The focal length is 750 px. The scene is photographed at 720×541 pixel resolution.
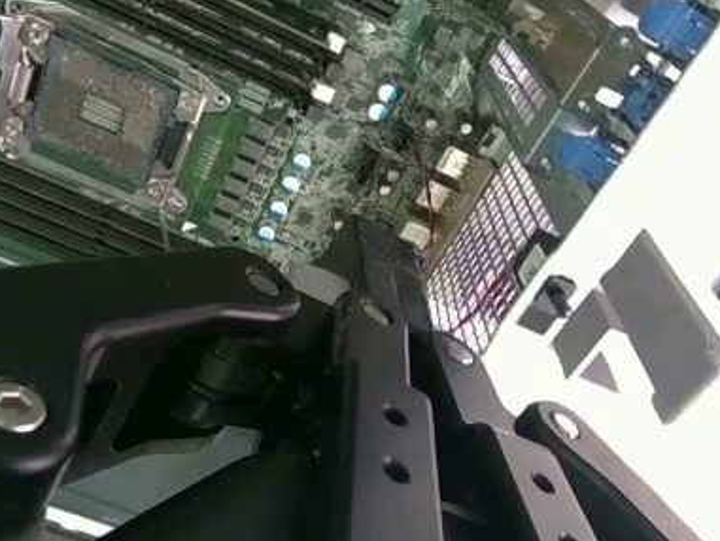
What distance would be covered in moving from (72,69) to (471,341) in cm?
21.2

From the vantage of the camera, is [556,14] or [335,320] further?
[556,14]

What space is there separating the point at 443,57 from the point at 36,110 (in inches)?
7.25

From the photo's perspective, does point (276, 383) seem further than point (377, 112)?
No

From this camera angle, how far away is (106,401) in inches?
3.57

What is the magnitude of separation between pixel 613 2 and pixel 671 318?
0.13 metres

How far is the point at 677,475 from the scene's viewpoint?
1.585 feet

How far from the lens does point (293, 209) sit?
1.198 feet

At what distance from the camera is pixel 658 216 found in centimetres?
38.4

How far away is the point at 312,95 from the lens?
12.67 inches

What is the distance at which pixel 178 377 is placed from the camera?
0.10m

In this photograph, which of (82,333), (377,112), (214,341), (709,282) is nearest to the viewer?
(82,333)

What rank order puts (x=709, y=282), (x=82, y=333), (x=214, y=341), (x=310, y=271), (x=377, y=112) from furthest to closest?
1. (x=709, y=282)
2. (x=377, y=112)
3. (x=310, y=271)
4. (x=214, y=341)
5. (x=82, y=333)

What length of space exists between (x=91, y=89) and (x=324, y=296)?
247 mm

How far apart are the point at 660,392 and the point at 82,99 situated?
27.2 centimetres

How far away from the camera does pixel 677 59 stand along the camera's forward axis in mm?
205

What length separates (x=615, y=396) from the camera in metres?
0.45

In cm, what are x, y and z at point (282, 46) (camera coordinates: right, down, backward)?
(-3.4, -9.7, -32.6)

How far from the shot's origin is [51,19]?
0.32 metres

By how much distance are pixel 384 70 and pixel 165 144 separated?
10.6 centimetres

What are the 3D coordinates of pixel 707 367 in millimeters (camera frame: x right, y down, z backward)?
(122, 34, -267)

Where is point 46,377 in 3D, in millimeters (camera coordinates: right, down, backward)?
(-32, 11, -73)

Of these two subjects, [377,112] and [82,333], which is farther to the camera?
[377,112]
